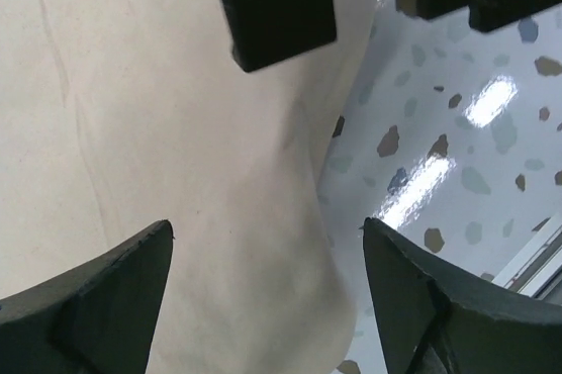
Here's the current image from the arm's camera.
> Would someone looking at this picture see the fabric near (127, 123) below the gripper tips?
no
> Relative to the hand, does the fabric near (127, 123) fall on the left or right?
left
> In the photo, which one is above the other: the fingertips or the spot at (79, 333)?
the fingertips
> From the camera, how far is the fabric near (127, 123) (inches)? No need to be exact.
8
